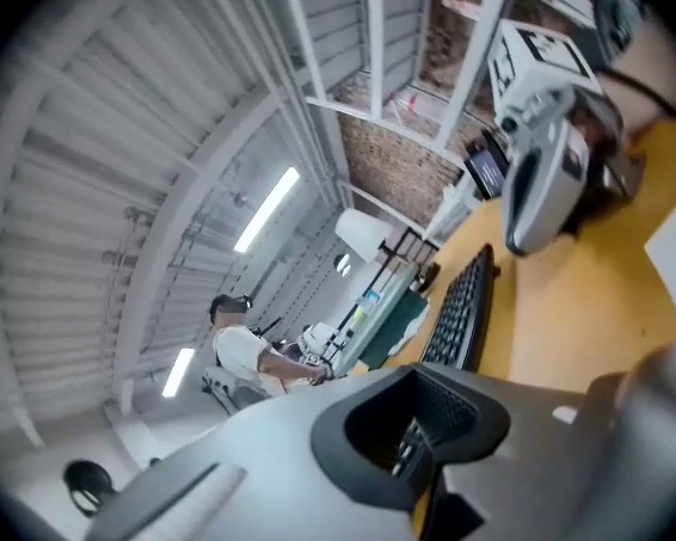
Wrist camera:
Operator: What's the spatial distance between the surface at <223, 148> and the keyboard at <464, 311>, in m?
Robot: 1.95 metres
Operator: Given 0.43 metres, is the keyboard at <464, 311> nearer the camera than that? (yes/no)
Robot: yes
Operator: distance camera the surface at <200, 201>
In m, please.
Robot: 1.39 metres
Operator: Which would the camera see as farther away: the surface at <416, 198> or the surface at <306, 268>?
Robot: the surface at <306, 268>
Operator: What's the depth of the surface at <232, 315> in this frame, in m?
Robot: 0.95 metres
